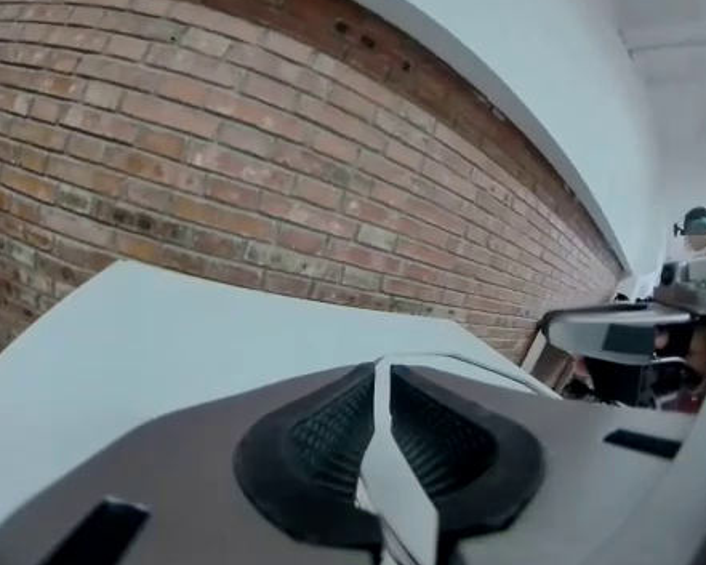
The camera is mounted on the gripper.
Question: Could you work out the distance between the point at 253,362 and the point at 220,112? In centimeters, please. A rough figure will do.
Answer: 51 centimeters

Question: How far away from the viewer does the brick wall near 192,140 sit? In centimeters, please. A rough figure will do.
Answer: 43 centimeters

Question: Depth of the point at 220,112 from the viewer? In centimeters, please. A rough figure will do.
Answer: 42 centimeters

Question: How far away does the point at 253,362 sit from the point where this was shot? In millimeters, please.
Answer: 301 millimeters

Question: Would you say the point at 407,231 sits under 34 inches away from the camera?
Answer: yes

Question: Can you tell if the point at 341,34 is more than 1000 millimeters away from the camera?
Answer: no

